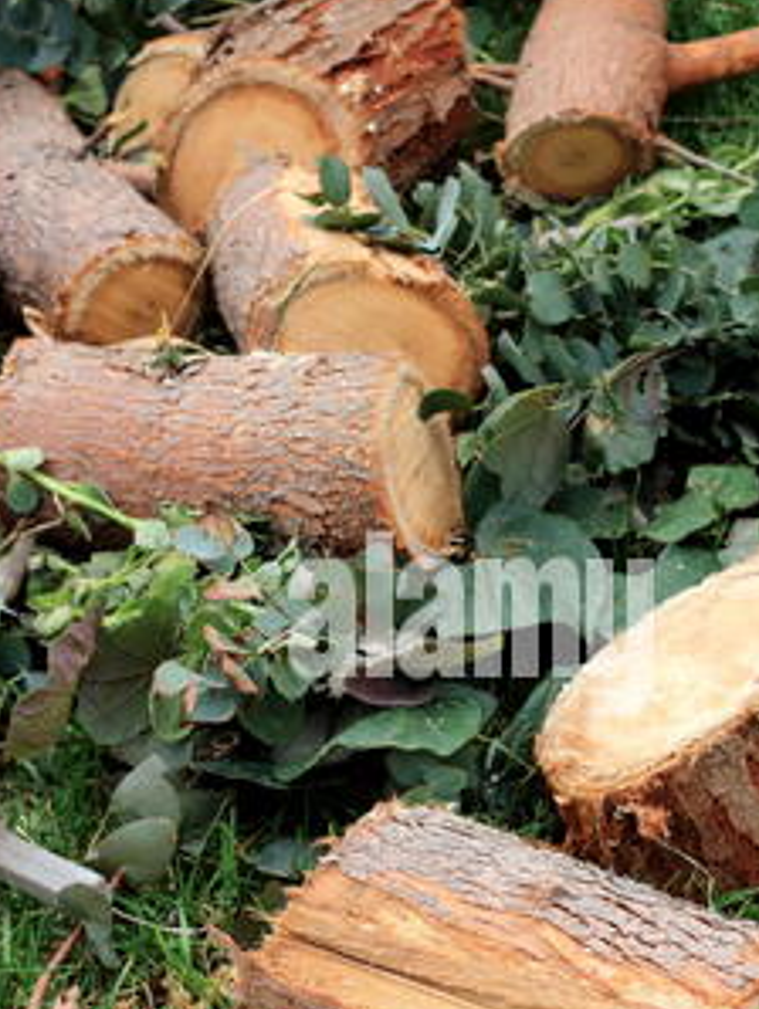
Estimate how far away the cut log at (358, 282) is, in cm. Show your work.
Opposite edges: (208, 261), (480, 315)
Actual span ≈ 35.8 cm
Apparent span = √((480 − 208)² + (315 − 261)²) = 277 px
Focal length ≈ 2550 px
Depth = focal length × actual span / apparent span = 2550 × 35.8 / 277 = 329.6 cm
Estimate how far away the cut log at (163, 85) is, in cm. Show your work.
Opposite edges: (189, 30), (120, 155)
Actual span ≈ 22.0 cm
Apparent span = √((189 − 120)² + (155 − 30)²) = 143 px
Depth = focal length × actual span / apparent span = 2550 × 22.0 / 143 = 392.3 cm
